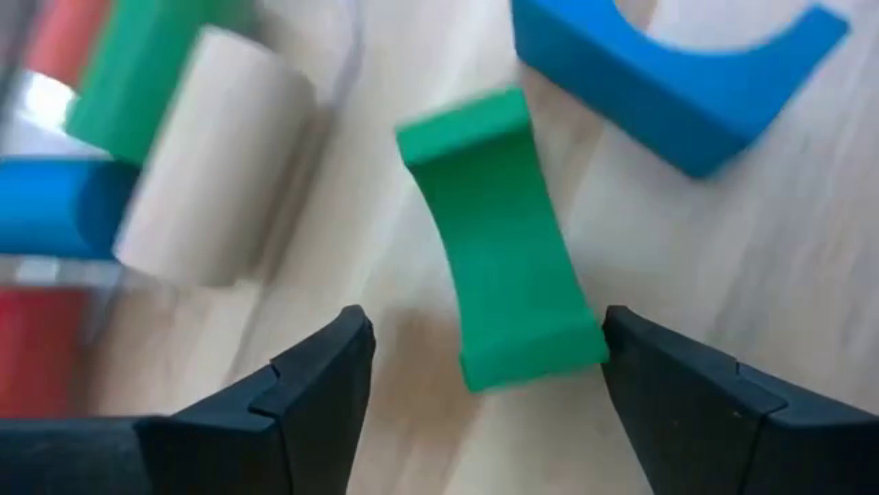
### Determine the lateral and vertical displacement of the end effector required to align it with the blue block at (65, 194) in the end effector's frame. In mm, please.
left: 107 / up: 31

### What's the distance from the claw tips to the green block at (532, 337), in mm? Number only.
23

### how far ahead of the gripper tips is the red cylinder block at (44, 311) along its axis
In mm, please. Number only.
11

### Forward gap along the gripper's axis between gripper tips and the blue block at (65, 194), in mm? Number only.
14

